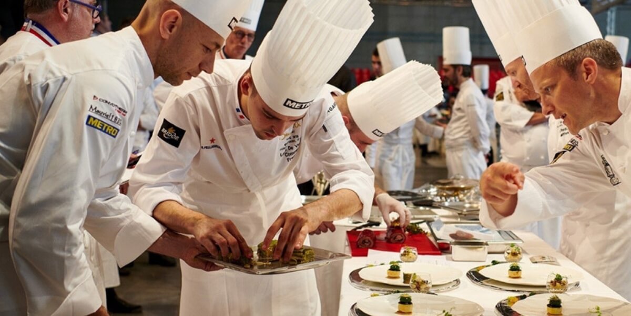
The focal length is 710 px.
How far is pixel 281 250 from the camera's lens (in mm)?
1841

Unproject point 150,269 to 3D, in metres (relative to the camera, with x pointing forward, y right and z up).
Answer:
(5.60, -1.30, -0.88)

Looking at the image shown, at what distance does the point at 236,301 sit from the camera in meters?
2.17

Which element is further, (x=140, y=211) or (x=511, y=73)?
(x=511, y=73)

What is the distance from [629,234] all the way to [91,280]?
1.85m

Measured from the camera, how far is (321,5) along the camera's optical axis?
1.88 meters

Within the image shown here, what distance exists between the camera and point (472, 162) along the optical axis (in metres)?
6.73

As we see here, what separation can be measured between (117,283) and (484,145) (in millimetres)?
4030

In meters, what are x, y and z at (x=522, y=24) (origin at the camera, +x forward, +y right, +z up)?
(2.19, 0.64, 0.41)

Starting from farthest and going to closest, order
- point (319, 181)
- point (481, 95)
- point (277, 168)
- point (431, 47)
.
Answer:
point (431, 47)
point (481, 95)
point (319, 181)
point (277, 168)

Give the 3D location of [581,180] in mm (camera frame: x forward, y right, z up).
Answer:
(2402, 897, -75)

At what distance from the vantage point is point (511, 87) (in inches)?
208

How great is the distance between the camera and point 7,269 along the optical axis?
1450 mm

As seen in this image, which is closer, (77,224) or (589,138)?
(77,224)

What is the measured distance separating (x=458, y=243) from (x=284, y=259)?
80cm

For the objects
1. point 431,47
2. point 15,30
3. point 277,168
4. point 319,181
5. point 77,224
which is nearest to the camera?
point 77,224

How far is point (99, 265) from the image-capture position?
311cm

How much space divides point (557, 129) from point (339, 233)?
103 centimetres

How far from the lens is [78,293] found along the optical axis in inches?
54.0

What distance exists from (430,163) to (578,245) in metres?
9.95

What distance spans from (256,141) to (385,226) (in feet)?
3.67

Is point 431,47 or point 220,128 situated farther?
point 431,47

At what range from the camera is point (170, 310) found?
449 cm
